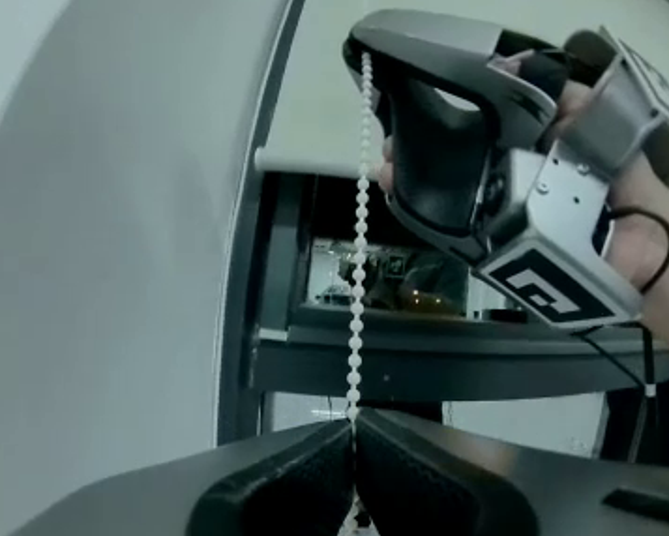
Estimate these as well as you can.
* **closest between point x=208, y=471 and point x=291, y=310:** point x=208, y=471
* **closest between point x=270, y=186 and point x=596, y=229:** point x=596, y=229
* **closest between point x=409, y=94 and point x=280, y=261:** point x=409, y=94
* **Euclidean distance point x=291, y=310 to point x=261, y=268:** 57 millimetres
